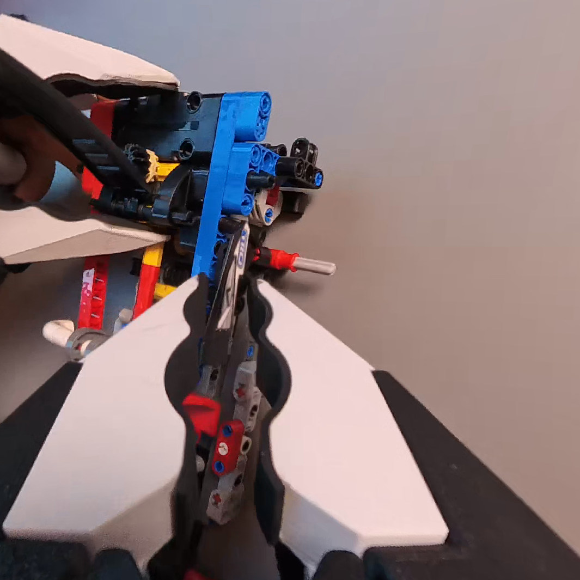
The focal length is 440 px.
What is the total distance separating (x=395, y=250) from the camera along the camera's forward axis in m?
0.170

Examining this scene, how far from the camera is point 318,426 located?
0.264 ft

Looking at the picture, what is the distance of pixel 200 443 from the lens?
0.164 m

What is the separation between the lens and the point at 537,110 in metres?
0.153

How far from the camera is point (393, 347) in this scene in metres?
0.167

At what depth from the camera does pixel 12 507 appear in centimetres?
5.8

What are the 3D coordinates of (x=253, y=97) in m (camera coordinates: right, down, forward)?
(-0.014, -0.061, 0.147)

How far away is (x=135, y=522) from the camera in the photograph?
6.1 centimetres

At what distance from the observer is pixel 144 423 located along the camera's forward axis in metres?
0.076

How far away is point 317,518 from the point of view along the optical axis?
0.215 feet
